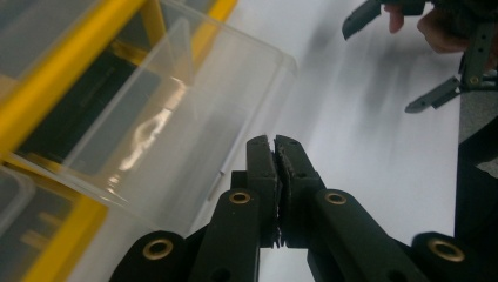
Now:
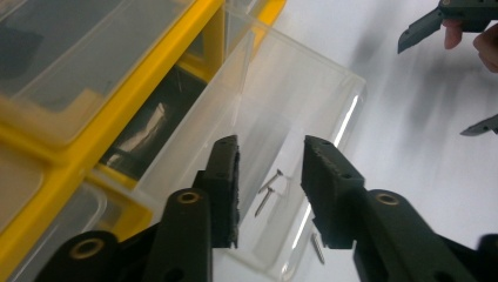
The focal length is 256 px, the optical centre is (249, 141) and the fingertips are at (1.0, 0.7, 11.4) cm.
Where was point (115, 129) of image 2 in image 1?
[33, 113]
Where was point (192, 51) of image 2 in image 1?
[137, 44]
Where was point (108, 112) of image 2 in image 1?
[22, 95]
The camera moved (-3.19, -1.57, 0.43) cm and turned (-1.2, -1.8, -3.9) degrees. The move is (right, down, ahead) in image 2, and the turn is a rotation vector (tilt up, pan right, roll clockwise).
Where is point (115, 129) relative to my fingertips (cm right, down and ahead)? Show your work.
Match in image 1: (33, 113)
Lens distortion: small
Corrected for the turn = (33, 113) rotated by (1.2, 1.8, 3.9) degrees = (48, 94)
Parallax in x = 48 - 115 = -67 px
Pixels from centre = 48 - 249 = -201 px
Depth = (focal length · move right - pixels from centre · move ahead) / parallax = (256 · (-3.19) - (-201) · 0.43) / (-67) = (-816.64 - (-86.43)) / (-67) = -730.21 / (-67) = 10.9 cm
Right of the camera = (x - centre x) · depth / focal length = (115 - 249) · 10.9 / 256 = -5.7 cm
Down from the camera = (y - centre y) · depth / focal length = (129 - 141) · 10.9 / 256 = -0.5 cm
From the fingertips = (right, down, depth) - fingertips = (-5.7, -0.5, 10.9) - (1.0, 0.7, 11.4) = (-6.7, -1.2, -0.5) cm
Between the fingers? no
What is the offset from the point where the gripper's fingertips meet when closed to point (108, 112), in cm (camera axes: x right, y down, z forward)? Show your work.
Match in image 1: (22, 95)
Lens distortion: small
Corrected for the turn = (22, 95) rotated by (1.2, 1.8, 3.9) degrees = (39, 76)
Parallax in x = 39 - 108 = -69 px
Pixels from centre = 39 - 249 = -210 px
Depth = (focal length · move right - pixels from centre · move ahead) / parallax = (256 · (-3.19) - (-210) · 0.43) / (-69) = (-816.64 - (-90.3)) / (-69) = -726.34 / (-69) = 10.5 cm
Right of the camera = (x - centre x) · depth / focal length = (108 - 249) · 10.5 / 256 = -5.8 cm
Down from the camera = (y - centre y) · depth / focal length = (112 - 141) · 10.5 / 256 = -1.2 cm
From the fingertips = (right, down, depth) - fingertips = (-5.8, -1.2, 10.5) - (1.0, 0.7, 11.4) = (-6.8, -1.9, -0.9) cm
Between the fingers? no
